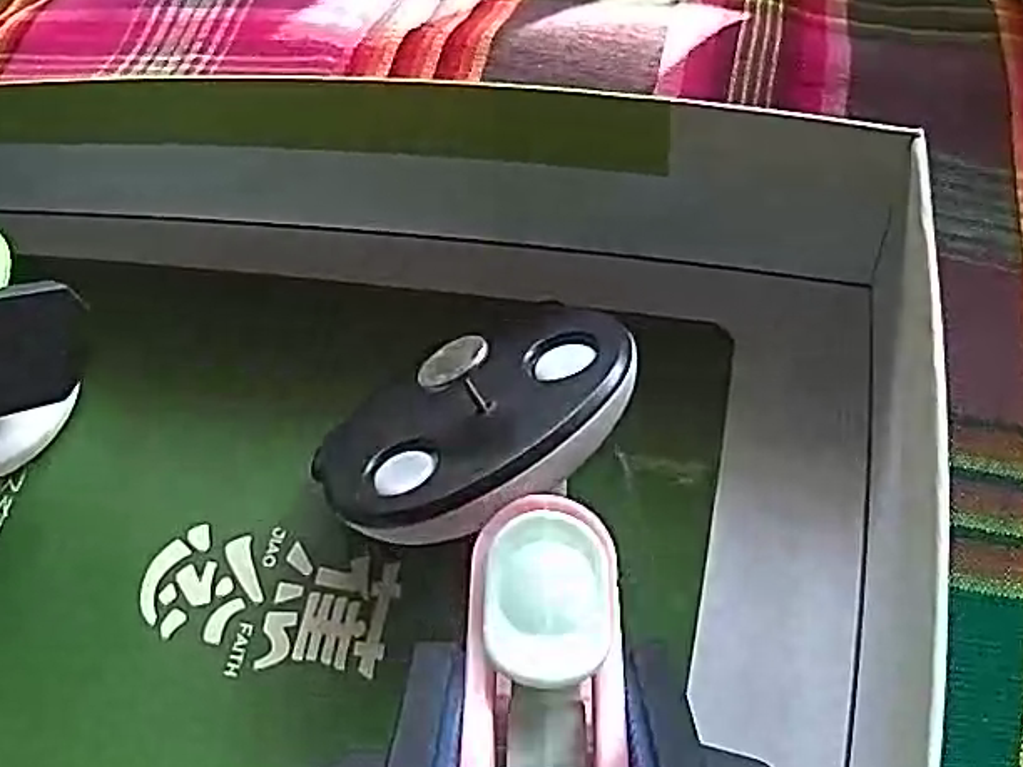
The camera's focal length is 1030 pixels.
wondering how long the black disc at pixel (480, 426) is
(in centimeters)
Around 4.6 centimeters, longest side.
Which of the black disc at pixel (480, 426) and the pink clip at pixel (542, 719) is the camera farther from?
Farther: the black disc
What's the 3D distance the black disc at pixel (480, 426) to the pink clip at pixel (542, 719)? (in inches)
Looks like 1.6 inches.
